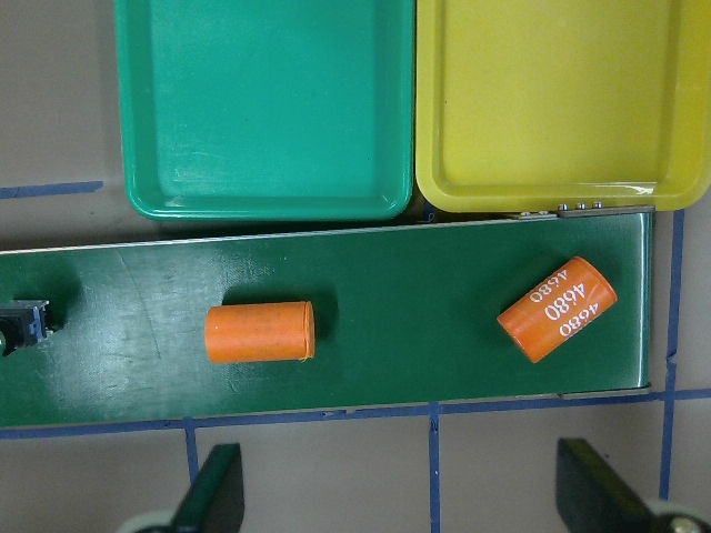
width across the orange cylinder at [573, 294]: 4.8cm.
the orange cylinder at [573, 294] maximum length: 8.5cm.
